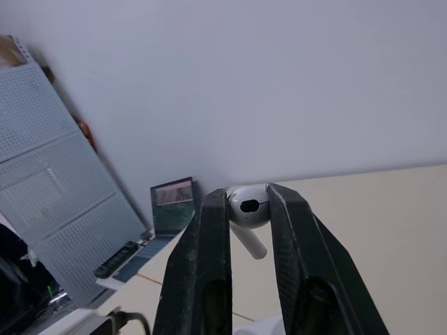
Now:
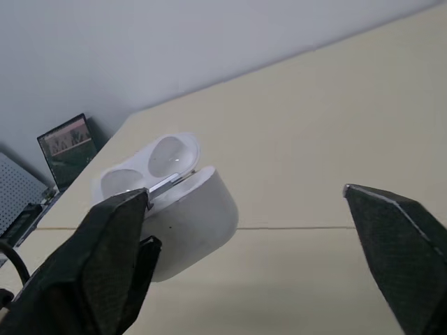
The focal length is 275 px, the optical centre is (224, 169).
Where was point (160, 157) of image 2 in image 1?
moved
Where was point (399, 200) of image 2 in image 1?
on the gripper
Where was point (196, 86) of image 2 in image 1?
[295, 174]
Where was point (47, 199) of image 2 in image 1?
[144, 240]
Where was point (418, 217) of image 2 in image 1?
on the gripper
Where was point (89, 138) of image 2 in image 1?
[191, 199]
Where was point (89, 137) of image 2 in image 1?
[191, 198]
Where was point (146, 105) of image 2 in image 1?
[246, 180]
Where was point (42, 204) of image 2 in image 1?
[139, 244]
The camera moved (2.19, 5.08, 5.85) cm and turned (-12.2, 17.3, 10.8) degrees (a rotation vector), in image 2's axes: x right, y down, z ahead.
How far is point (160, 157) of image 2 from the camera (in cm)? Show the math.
Same point in image 1: it moved, so can't triangulate
Depth ≈ 12.2 cm
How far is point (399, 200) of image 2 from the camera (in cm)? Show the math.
Same point in image 1: it moves with the camera, so can't triangulate
Depth ≈ 7.3 cm
